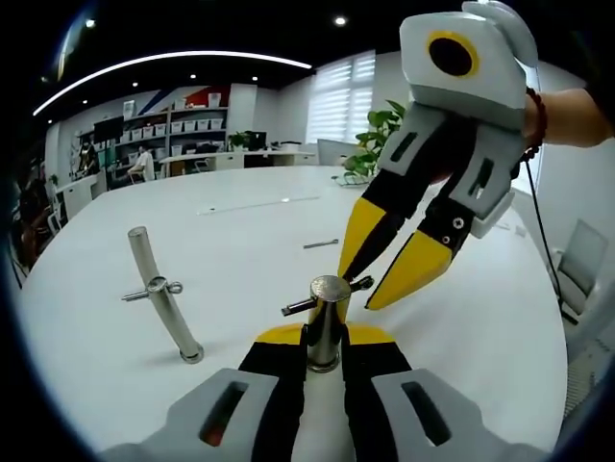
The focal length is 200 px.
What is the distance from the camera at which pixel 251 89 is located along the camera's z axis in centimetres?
431.3

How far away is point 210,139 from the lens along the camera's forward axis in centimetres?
419.4

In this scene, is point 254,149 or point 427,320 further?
point 254,149

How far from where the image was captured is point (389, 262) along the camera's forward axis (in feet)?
0.802

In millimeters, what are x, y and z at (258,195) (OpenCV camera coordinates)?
(-149, -91, 472)

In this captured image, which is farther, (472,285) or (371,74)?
(371,74)

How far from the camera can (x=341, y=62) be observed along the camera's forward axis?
297.8 centimetres

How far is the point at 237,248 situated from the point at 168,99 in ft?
19.128

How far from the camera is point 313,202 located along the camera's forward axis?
0.451m

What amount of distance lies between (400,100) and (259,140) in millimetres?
2527

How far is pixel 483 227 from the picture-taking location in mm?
73

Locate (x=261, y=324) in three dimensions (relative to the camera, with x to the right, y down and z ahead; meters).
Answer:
(-0.044, 0.070, 0.141)

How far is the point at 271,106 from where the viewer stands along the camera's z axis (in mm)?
4875

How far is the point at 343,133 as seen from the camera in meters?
3.355

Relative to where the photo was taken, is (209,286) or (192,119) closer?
(209,286)

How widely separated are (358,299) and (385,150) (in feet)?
0.423

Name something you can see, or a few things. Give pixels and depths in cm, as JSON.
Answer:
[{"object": "cotter pin", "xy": [322, 298], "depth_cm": 8.9}]

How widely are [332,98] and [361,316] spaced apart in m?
4.241
